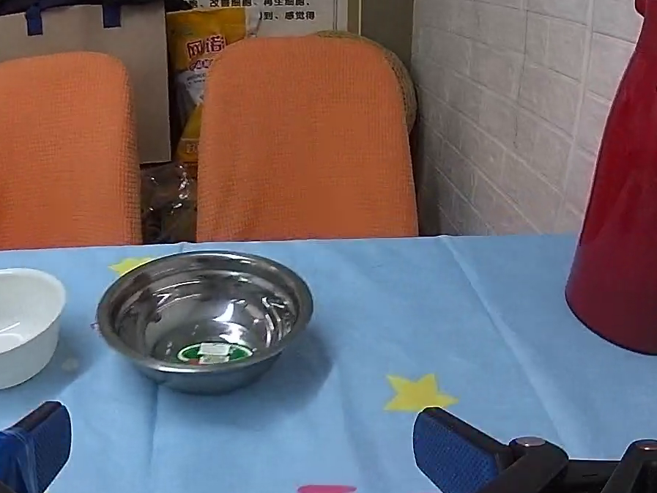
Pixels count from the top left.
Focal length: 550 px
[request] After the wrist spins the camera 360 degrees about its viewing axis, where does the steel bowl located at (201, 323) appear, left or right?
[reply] Left.
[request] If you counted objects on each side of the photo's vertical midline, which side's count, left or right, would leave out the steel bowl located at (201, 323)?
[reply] Right.
